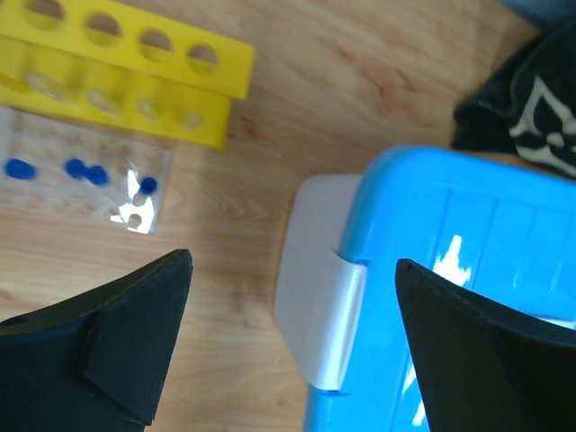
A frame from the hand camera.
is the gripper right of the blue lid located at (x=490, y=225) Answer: nope
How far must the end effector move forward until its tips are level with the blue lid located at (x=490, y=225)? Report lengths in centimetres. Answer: 7.2
